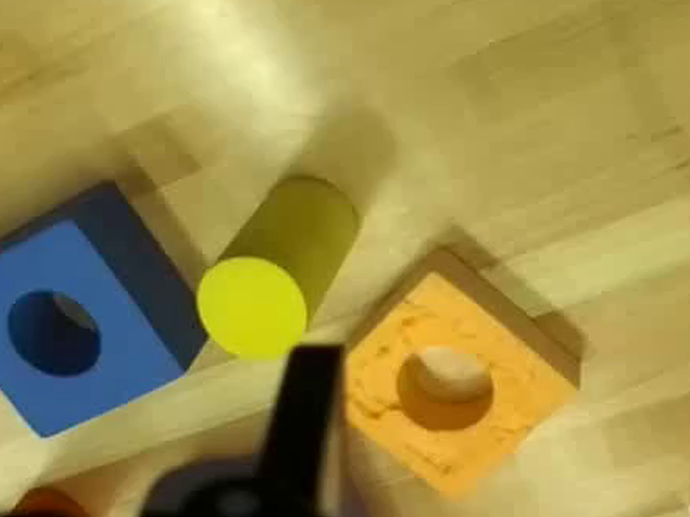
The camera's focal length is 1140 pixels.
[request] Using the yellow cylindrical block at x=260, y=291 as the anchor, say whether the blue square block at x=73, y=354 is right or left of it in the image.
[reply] Left
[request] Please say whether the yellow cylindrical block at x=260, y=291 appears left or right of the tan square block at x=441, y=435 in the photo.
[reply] Left
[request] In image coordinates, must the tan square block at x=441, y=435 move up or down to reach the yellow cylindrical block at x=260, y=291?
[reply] Up
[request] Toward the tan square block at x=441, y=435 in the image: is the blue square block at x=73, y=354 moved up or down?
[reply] Down
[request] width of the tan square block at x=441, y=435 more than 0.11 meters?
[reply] No
